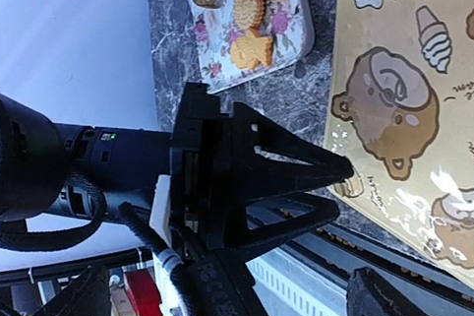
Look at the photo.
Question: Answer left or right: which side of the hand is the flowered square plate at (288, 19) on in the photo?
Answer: right

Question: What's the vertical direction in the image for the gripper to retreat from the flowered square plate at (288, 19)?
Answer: down

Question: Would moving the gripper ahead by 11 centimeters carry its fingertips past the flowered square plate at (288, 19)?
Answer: no

